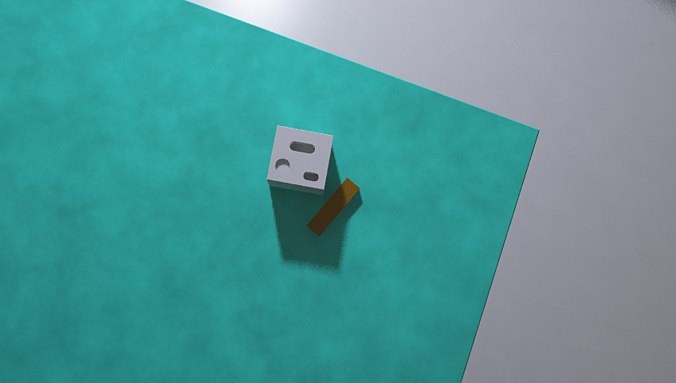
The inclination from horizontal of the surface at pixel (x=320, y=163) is 0 degrees.
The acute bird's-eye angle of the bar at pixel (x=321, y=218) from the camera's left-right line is 50 degrees.
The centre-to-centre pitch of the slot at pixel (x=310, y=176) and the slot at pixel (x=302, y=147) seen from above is 39 mm.
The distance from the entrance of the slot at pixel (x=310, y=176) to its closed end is 13 mm.
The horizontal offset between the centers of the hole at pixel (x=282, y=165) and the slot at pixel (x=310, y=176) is 38 mm.
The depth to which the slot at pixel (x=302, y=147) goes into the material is 12 mm.
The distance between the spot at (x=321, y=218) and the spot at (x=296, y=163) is 83 mm.
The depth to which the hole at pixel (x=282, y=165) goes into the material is 4 mm.
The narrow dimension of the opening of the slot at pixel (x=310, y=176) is 11 mm.
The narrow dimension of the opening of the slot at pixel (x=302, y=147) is 12 mm.
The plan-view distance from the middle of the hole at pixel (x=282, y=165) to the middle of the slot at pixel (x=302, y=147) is 34 mm.
